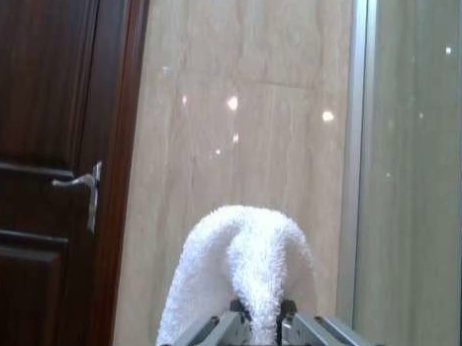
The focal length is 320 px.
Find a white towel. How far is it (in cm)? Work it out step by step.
Position in the image: (245, 253)
Edge pixels: (174, 277), (313, 273)
Size in the image = sqrt((313 - 174)^2 + (277 - 273)^2) = 139 px
True size: about 9.6 cm
Distance = focal length * true size / size in the image = 320 * 9.6 / 139 = 22.1 cm
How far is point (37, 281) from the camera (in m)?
0.830
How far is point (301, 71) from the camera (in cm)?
78.3
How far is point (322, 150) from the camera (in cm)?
76.1
